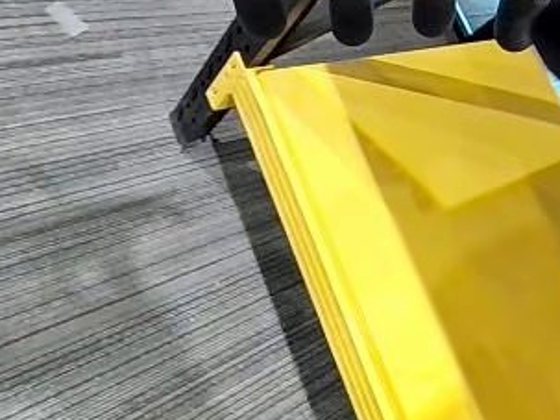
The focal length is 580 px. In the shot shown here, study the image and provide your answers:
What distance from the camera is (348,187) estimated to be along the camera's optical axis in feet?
1.677

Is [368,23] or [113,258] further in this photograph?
[113,258]

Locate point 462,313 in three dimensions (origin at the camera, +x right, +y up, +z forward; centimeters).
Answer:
(16.9, -9.7, 52.3)

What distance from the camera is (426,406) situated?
0.471m

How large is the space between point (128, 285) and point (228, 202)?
0.463 feet

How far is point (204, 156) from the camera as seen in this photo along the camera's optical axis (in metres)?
0.700

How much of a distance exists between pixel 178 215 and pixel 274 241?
0.115 meters

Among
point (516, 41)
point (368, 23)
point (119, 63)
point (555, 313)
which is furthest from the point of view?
point (119, 63)

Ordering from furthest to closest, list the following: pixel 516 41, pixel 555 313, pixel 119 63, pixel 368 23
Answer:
pixel 119 63
pixel 555 313
pixel 368 23
pixel 516 41

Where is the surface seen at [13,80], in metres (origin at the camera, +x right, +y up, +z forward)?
(-0.269, 0.136, 0.646)

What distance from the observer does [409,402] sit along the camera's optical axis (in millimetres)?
464

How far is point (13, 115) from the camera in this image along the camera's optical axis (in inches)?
24.98

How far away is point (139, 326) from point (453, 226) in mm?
325

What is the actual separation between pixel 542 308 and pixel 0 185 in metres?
0.547

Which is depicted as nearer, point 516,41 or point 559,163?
point 516,41

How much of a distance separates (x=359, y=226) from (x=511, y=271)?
0.186 m

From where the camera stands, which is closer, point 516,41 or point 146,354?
point 516,41

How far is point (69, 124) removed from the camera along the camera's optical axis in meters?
0.651

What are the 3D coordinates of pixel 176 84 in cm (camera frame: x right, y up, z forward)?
(-12.2, 15.2, 71.7)

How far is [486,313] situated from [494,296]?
0.069 ft

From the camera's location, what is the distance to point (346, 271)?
480 mm

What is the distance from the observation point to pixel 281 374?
656mm

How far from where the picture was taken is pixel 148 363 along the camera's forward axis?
0.609 m
